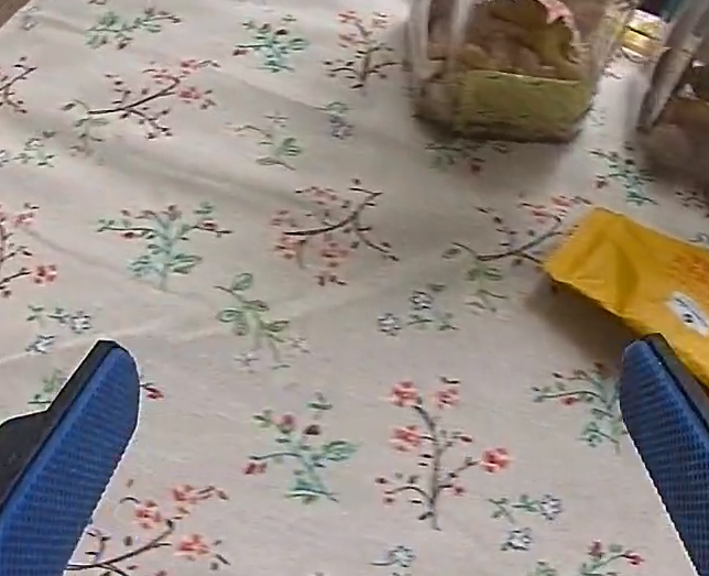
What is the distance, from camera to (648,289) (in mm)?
276

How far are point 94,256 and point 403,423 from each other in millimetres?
145

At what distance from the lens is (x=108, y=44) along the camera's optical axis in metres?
0.335

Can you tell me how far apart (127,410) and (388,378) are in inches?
6.49

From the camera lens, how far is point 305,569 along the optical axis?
9.02 inches

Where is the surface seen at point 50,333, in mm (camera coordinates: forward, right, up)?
(257, -123, -22)

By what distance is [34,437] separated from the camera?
8.7 centimetres

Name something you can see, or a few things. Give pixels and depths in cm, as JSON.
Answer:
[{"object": "wrapper", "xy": [691, 312], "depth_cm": 26.8}]

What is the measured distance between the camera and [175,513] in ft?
0.761

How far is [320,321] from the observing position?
27.5 cm

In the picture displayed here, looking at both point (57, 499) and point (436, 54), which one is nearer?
point (57, 499)

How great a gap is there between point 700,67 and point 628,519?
206 mm

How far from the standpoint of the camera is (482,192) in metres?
0.314

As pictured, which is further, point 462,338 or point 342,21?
point 342,21

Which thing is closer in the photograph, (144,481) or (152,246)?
(144,481)

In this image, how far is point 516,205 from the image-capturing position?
0.310 metres

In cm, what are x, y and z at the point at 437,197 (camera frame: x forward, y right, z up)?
(30.9, 3.8, 4.1)

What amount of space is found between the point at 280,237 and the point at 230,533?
12.6 cm
